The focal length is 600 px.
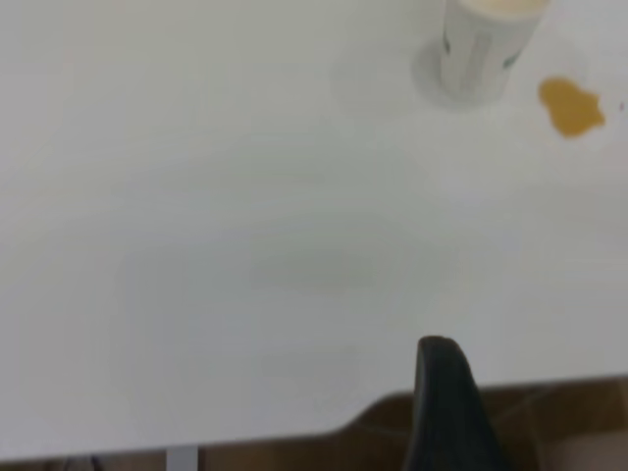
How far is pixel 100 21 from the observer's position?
59.3cm

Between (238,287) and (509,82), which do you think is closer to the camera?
(238,287)

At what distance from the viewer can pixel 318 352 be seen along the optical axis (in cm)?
45.9

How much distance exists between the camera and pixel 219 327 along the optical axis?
467mm

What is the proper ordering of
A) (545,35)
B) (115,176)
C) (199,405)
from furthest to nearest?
(545,35), (115,176), (199,405)

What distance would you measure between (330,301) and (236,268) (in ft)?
0.265

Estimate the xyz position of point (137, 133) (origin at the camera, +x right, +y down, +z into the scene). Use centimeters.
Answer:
(-16.3, -9.7, 54.0)

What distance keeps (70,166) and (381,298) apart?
11.50 inches

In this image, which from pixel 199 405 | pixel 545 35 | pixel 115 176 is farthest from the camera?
pixel 545 35

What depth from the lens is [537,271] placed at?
0.487 metres

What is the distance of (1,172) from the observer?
523 mm

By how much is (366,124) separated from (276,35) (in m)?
0.133

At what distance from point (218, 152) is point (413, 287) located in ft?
0.684

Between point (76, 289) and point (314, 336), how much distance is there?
193mm

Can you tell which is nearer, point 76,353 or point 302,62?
point 76,353

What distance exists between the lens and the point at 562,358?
45.8cm

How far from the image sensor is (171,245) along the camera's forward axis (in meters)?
0.496

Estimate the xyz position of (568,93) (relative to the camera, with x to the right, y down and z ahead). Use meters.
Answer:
(0.229, -0.138, 0.560)

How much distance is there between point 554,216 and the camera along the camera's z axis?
50.8 centimetres

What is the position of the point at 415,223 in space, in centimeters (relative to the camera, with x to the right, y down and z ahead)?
(8.0, -1.6, 50.5)

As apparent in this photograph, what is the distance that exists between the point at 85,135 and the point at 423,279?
0.322m

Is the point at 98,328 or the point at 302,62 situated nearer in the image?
the point at 98,328

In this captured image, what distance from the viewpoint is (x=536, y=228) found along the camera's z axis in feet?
1.649
